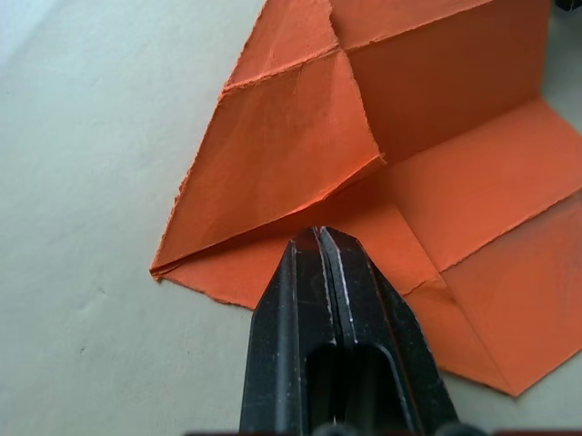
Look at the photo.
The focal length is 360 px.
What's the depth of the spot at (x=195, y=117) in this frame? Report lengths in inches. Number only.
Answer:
4.8
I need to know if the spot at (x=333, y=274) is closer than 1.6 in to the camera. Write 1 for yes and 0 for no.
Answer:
0
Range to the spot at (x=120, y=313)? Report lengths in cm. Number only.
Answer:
9.5
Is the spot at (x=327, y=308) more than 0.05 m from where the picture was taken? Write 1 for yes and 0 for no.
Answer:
1
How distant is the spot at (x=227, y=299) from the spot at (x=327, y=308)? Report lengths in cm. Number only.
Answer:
4.0
